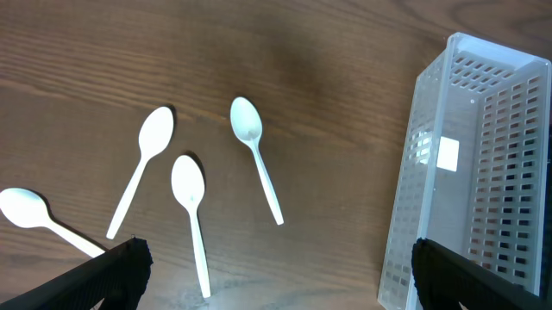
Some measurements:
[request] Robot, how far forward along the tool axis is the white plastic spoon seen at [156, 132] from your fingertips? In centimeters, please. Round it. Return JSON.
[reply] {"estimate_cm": 25}
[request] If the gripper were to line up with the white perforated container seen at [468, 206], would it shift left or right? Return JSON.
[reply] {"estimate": "right"}
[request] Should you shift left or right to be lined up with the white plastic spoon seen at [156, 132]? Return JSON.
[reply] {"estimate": "left"}
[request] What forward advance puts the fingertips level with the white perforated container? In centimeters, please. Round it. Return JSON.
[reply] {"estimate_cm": 24}
